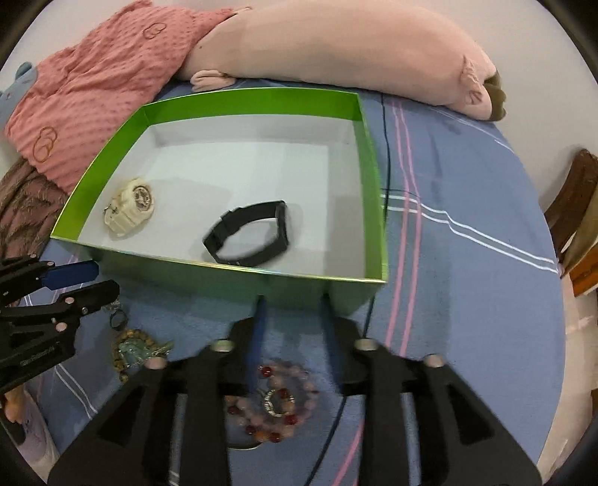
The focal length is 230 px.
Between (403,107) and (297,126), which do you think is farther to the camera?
(403,107)

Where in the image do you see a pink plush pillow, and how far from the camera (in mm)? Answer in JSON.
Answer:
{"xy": [336, 49], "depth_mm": 266}

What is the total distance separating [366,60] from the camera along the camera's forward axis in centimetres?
27.1

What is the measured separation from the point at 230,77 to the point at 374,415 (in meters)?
0.523

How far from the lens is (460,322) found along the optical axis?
0.159m

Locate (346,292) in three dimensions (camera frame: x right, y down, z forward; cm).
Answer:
(2.7, 2.5, 12.0)

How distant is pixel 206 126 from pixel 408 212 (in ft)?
0.851

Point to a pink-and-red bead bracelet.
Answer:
[278,403]

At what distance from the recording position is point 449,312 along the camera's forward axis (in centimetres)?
16.5

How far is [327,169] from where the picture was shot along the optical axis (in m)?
0.238

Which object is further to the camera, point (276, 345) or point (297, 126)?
point (297, 126)

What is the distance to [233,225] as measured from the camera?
19.7 cm

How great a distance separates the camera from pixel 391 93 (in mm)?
336

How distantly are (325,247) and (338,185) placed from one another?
7.2 cm

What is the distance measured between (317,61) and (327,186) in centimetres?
25.6

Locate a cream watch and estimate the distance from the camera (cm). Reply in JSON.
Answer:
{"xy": [130, 208], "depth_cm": 18.2}

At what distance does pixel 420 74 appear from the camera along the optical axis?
0.856 feet

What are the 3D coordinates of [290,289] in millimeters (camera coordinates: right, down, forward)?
(-3, 24, 125)

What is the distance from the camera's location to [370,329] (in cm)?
16.2

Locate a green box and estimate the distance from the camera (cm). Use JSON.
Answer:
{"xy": [373, 194], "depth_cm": 14.1}

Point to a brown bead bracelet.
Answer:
(135, 351)

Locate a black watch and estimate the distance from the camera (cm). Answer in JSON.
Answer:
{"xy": [248, 233], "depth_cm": 20.1}
